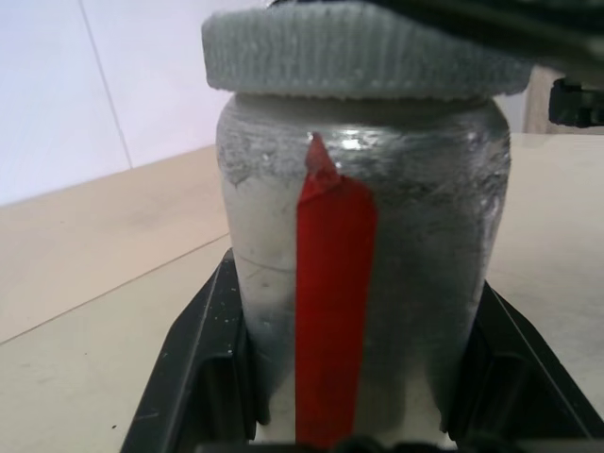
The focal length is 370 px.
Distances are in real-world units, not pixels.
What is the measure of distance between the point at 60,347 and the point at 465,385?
23.9cm

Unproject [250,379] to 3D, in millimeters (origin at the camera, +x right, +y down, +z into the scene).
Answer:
(-9, 26, 64)

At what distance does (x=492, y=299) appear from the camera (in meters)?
0.071

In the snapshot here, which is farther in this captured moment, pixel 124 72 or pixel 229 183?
pixel 124 72

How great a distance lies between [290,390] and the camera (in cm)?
6.2

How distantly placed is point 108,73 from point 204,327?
632 millimetres

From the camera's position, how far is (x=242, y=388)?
2.44 inches

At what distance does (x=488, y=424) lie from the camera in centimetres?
6.3

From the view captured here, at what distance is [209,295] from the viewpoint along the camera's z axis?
0.070 m

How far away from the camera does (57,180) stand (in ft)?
1.784

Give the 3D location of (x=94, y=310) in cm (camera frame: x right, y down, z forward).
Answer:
(-14.3, 5.8, 25.5)

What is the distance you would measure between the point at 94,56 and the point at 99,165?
0.163 metres

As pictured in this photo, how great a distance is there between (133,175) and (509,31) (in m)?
0.638

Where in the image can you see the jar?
[363,284]

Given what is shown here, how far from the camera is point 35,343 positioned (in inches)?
8.96

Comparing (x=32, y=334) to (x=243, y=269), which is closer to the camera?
(x=243, y=269)

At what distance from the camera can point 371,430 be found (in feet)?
0.208
